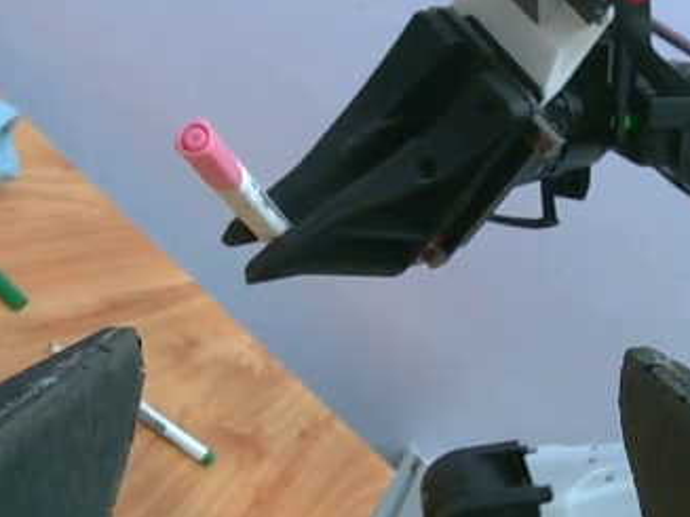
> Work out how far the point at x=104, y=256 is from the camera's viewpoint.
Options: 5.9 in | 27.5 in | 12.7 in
27.5 in
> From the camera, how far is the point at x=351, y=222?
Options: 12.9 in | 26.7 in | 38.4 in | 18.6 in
12.9 in
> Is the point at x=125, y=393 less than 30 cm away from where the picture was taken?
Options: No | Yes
Yes
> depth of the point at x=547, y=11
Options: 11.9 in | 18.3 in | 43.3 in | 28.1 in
11.9 in
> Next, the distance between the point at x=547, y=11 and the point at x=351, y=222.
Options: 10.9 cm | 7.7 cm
10.9 cm
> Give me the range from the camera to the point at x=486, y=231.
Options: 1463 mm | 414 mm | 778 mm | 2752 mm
778 mm
